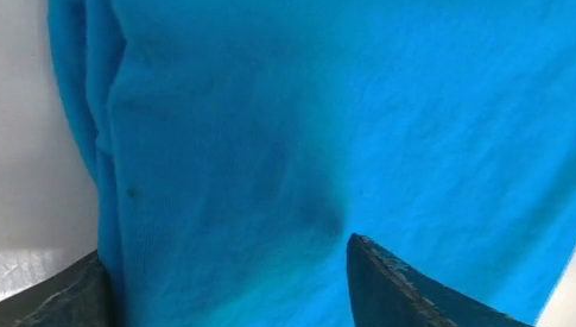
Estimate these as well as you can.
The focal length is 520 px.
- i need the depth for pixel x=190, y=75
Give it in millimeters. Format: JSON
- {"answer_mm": 117}
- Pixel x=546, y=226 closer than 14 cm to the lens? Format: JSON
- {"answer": false}
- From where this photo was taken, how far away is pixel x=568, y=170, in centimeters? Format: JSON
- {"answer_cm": 22.5}
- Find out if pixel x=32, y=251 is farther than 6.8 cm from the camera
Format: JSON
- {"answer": true}
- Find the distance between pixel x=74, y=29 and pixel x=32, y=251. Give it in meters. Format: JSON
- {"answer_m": 0.064}
